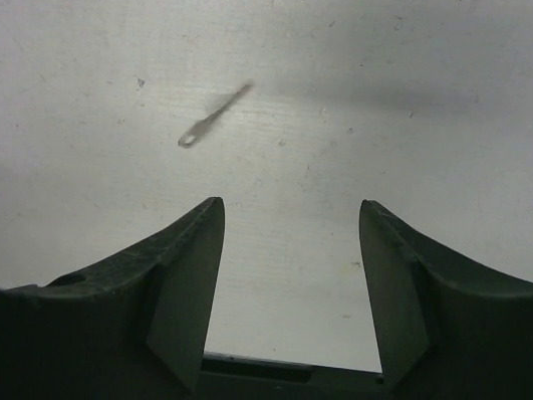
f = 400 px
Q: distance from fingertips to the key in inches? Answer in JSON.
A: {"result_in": 4.7}
